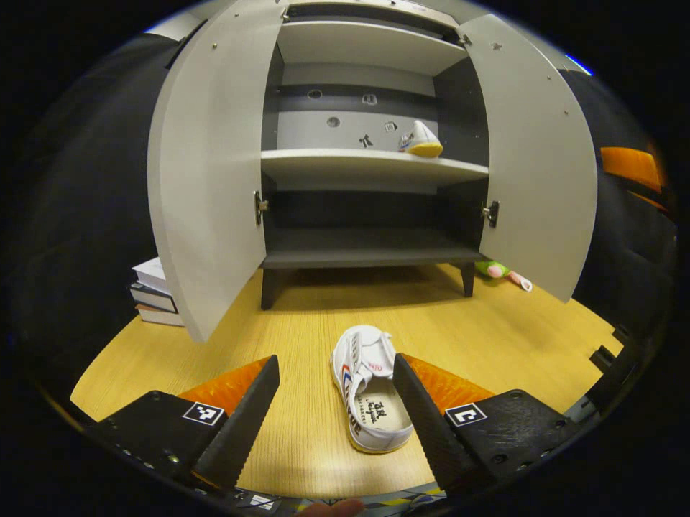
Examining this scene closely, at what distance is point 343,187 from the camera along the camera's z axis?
1.962 feet

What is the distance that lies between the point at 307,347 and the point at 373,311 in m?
0.163

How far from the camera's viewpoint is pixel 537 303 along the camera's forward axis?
43.1cm

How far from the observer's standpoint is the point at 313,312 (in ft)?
1.456

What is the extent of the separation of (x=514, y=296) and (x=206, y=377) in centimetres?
69.3

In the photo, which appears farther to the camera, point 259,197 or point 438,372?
point 259,197

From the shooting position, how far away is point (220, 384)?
95 mm

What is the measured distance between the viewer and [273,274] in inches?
17.55

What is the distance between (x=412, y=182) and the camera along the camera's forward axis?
55.9cm

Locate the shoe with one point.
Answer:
(366, 392)

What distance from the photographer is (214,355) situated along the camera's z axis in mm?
304

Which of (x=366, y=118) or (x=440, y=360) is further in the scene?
(x=366, y=118)

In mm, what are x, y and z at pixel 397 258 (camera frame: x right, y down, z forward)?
(98, 1, 418)

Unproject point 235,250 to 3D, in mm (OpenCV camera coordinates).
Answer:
(-141, -12, 272)

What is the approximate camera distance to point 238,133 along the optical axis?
0.754 ft

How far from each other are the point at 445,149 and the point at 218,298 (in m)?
0.663

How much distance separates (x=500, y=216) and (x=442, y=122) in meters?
0.394

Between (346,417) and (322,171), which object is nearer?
(346,417)
